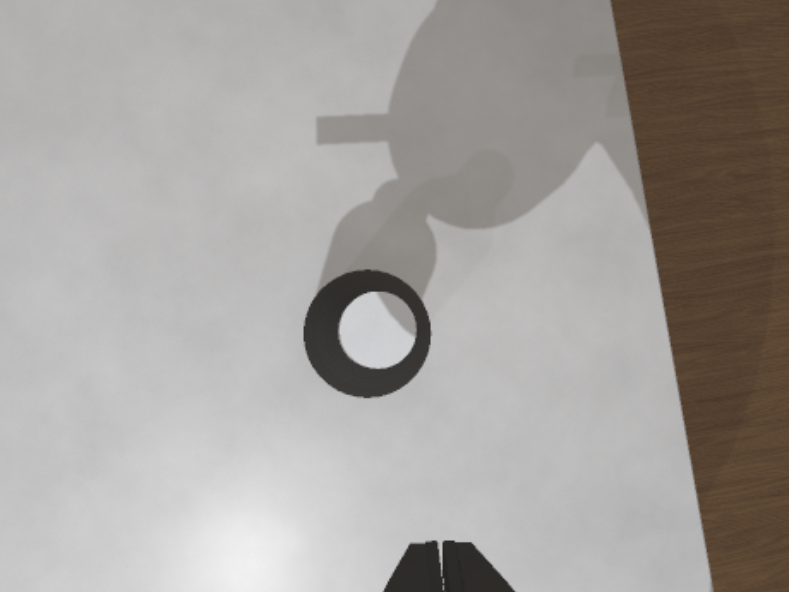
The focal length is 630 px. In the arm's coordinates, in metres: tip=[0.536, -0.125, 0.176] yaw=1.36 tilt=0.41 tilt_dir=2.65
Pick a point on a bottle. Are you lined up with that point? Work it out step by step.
Bottle: pixel (367, 333)
Going straight down, the gripper lands at: (351, 418)
Offset right in the picture ≈ -0.003 m
Offset up in the picture ≈ 0.047 m
Picture right, in the arm's axes = (cos(yaw), sin(yaw)) = (cos(1.36), sin(1.36)) = (0.209, 0.978)
Picture up, in the arm's axes = (-sin(yaw), cos(yaw)) = (-0.978, 0.209)
Move = offset right · picture right + offset up · picture up = -0.003 · (0.209, 0.978) + 0.047 · (-0.978, 0.209) = (-0.047, 0.007) m
Target = tip + move = (0.536, -0.125) + (-0.047, 0.007) = (0.489, -0.118) m
Distance to move = √((-0.047)² + 0.007²) = 0.048 m
Lined up (within 0.02 m)? 0.048 ≥ 0.02, so no
